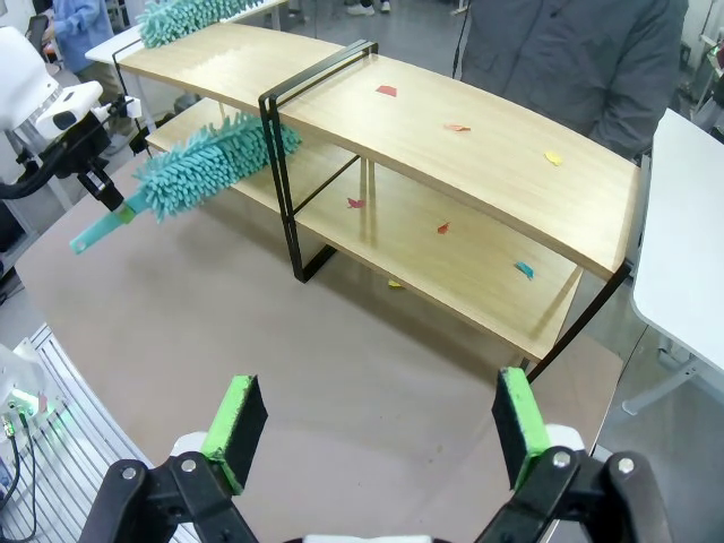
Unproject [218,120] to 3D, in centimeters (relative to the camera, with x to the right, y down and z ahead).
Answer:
(-28.5, -31.2, 73.4)

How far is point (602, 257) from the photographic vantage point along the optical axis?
324 mm

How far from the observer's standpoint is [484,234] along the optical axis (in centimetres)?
56.4

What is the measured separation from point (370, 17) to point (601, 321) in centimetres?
347.8

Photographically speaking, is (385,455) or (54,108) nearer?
(54,108)

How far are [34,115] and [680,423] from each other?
2047 millimetres

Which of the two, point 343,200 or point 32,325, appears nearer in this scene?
point 343,200

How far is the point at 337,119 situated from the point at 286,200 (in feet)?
0.52

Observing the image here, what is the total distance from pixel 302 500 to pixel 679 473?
4.970 feet

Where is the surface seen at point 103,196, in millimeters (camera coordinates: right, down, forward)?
(-339, -107, 453)

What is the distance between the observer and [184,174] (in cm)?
56.8

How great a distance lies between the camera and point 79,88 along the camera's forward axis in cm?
38.0

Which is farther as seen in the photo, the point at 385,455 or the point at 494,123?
the point at 385,455

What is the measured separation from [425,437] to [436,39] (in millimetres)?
3505

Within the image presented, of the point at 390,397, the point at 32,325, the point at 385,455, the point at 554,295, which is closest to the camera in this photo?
the point at 554,295

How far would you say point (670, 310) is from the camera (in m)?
0.69

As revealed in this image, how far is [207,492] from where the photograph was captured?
0.08 metres

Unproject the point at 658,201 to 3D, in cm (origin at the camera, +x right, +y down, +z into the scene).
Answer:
(79.4, -20.4, 88.1)

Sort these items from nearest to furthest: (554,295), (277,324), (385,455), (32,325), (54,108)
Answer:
(54,108) → (554,295) → (385,455) → (277,324) → (32,325)

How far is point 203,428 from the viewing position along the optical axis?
0.56 meters

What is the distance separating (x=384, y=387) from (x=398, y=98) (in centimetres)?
40.7

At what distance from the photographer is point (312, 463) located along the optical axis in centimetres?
53.5

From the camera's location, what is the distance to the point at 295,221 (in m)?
0.58
